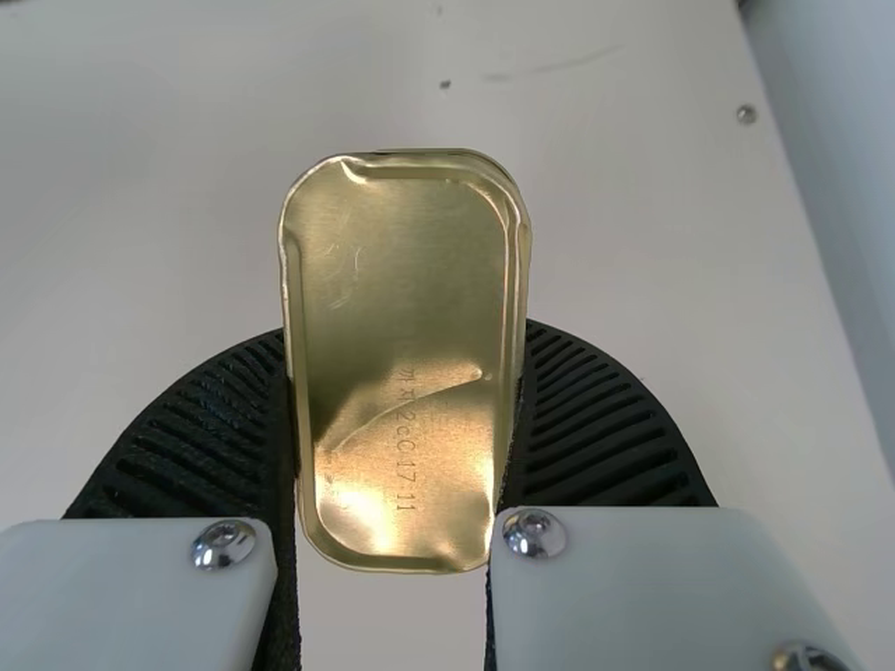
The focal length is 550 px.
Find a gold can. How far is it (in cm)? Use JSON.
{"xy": [406, 245], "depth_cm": 10.0}
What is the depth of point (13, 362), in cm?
30.0
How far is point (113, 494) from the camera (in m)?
0.075
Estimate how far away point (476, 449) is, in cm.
10.6
